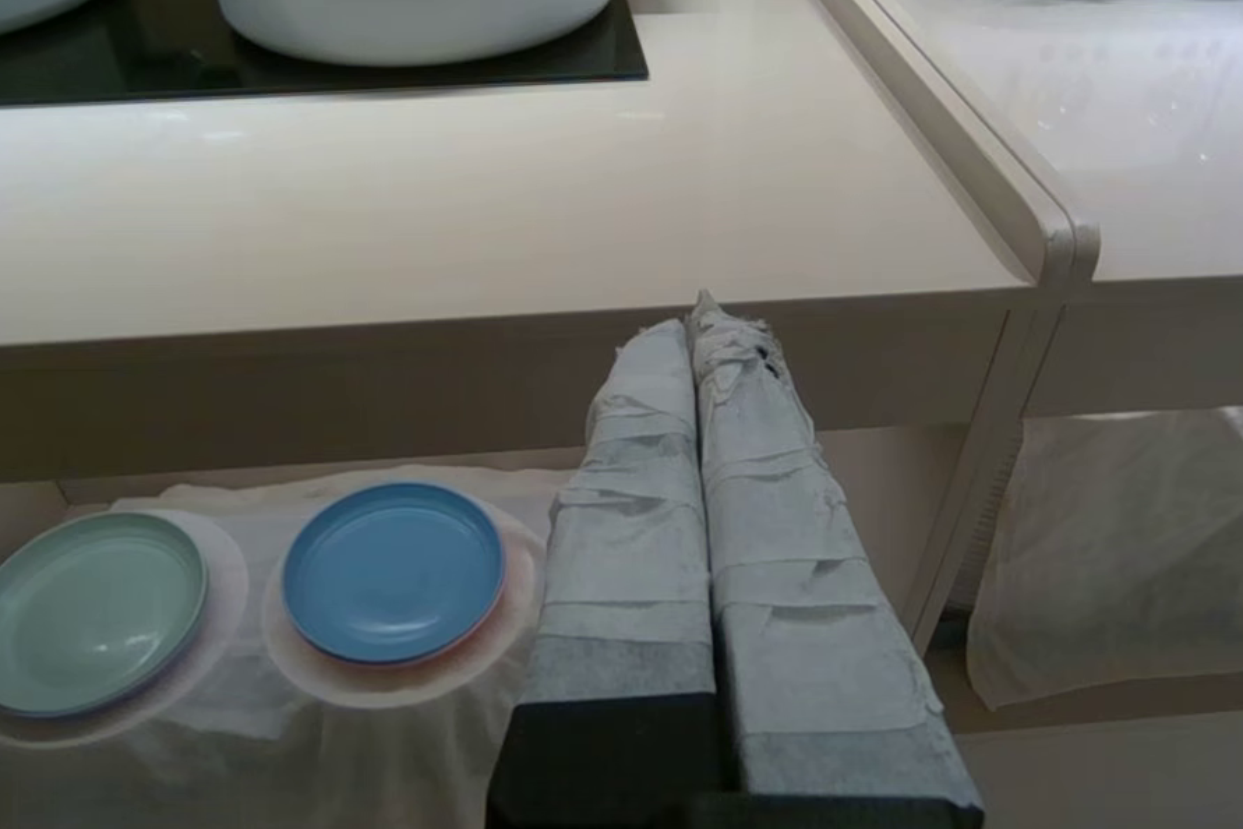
Before the grasp: does the blue plate @ (394,560) fit within a 4 inches grip aperture? Write 1 for yes and 0 for no.
0
the depth at the mint-green plate @ (84,613)?
30.5 inches
Kindly provide the distance between the mint-green plate @ (84,613) and the blue plate @ (394,560).
10.5 inches
